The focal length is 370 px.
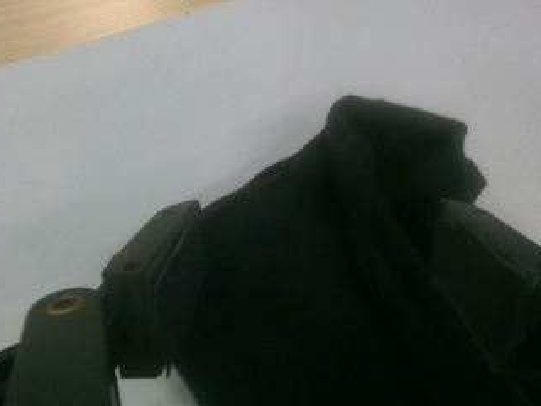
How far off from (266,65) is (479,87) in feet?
0.518

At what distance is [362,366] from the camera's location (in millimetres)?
140

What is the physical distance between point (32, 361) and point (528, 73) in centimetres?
35.0

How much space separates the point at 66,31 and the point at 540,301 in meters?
0.286

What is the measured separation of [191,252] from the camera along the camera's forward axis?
86mm

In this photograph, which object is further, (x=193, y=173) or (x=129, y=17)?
(x=129, y=17)

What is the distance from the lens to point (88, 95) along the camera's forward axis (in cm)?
20.0

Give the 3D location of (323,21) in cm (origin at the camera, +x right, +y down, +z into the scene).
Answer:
(3.8, -13.1, 26.1)

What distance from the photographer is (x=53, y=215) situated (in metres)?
0.170

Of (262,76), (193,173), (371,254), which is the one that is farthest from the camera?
(262,76)

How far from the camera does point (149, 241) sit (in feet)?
0.253

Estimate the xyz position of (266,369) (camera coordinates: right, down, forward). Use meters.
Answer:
(-0.001, 0.061, 0.134)

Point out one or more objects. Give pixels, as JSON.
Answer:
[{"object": "bunched black cloth", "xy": [347, 210]}]

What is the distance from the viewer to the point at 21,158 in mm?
179

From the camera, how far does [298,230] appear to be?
0.163 m

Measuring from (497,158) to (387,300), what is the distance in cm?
15.0

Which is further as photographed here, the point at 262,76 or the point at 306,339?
the point at 262,76

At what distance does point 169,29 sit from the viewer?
0.758 ft
